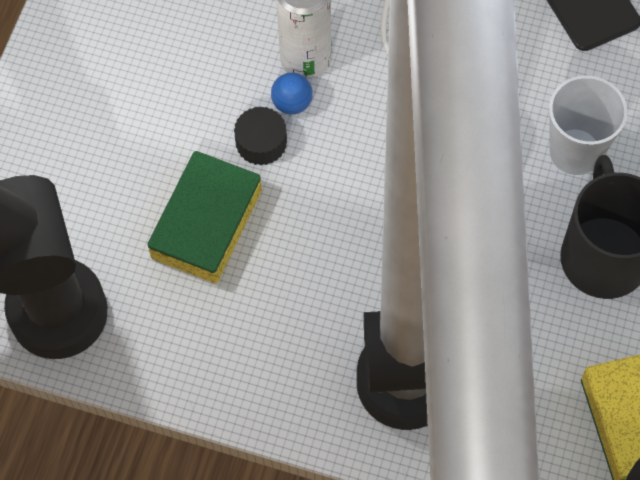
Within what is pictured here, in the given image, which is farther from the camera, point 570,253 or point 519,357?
point 570,253

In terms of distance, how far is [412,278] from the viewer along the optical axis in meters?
1.265

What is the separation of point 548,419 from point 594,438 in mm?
46

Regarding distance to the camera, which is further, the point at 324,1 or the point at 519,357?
the point at 324,1

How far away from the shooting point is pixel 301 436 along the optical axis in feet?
4.919

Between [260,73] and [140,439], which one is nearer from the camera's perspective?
[260,73]

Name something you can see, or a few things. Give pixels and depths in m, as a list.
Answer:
- ball (291,93): 1.600 m
- cap (260,135): 1.596 m

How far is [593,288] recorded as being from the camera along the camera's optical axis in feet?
5.037

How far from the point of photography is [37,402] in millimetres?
2416

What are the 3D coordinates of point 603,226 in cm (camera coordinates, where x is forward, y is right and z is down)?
(157.8, 28.0, -1.3)

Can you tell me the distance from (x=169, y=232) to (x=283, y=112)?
7.02 inches

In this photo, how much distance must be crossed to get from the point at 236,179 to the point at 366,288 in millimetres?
167

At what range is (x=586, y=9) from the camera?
1.673 meters

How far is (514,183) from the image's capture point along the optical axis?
81.1 centimetres

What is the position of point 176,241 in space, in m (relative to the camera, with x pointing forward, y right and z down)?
(1.544, -0.139, 0.001)

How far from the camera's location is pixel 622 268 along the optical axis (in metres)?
1.481

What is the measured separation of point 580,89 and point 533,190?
112 mm

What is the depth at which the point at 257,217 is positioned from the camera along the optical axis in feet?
5.217
